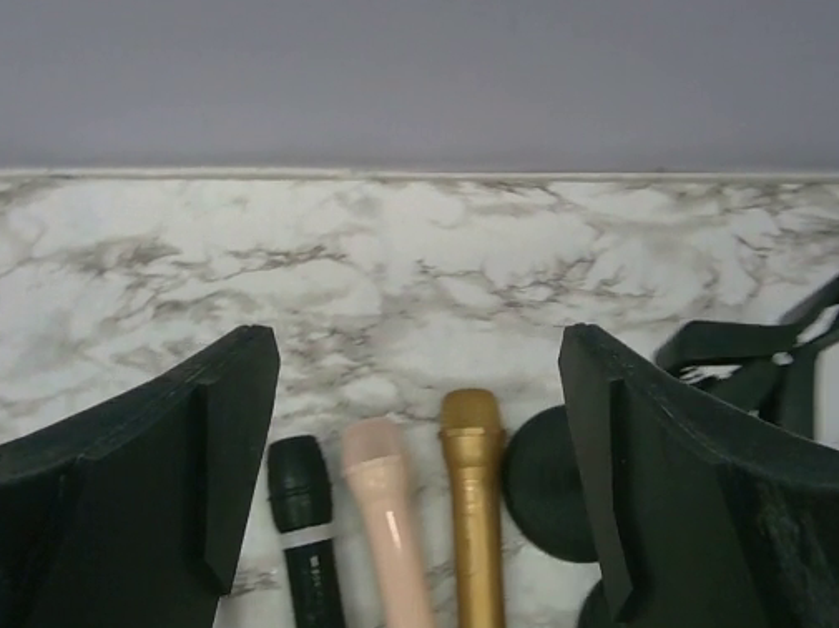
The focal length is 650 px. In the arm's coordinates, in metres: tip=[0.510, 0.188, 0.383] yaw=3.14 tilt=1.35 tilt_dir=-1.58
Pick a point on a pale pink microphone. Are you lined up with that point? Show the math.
Pale pink microphone: at (376, 459)
Where the gripper would land if lowered straight down: (439, 511)
Error right in the picture ~ -0.042 m
Error up in the picture ~ 0.029 m
Picture right, in the arm's axes = (cos(yaw), sin(yaw)) = (cos(3.14), sin(3.14)) = (-1.000, 0.002)
Picture up, in the arm's axes = (-sin(yaw), cos(yaw)) = (-0.002, -1.000)
Move = error right * picture right + error up * picture up = -0.042 * (-1.000, 0.002) + 0.029 * (-0.002, -1.000) = (0.042, -0.029) m
Goal = tip + move = (0.510, 0.188) + (0.042, -0.029) = (0.552, 0.159) m
Distance to move = sqrt(0.042**2 + (-0.029)**2) = 0.051 m
Lined up (within 0.02 m)? 0.051 >= 0.02, so no
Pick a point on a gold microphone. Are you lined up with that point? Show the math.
Gold microphone: at (471, 429)
Where the gripper would land if lowered straight down: (439, 511)
Error right in the picture ~ 0.022 m
Error up in the picture ~ 0.048 m
Picture right, in the arm's axes = (cos(yaw), sin(yaw)) = (cos(3.14), sin(3.14)) = (-1.000, 0.002)
Picture up, in the arm's axes = (-sin(yaw), cos(yaw)) = (-0.002, -1.000)
Move = error right * picture right + error up * picture up = 0.022 * (-1.000, 0.002) + 0.048 * (-0.002, -1.000) = (-0.022, -0.048) m
Goal = tip + move = (0.510, 0.188) + (-0.022, -0.048) = (0.488, 0.140) m
Distance to move = sqrt((-0.022)**2 + (-0.048)**2) = 0.053 m
Lined up (within 0.02 m)? 0.053 >= 0.02, so no
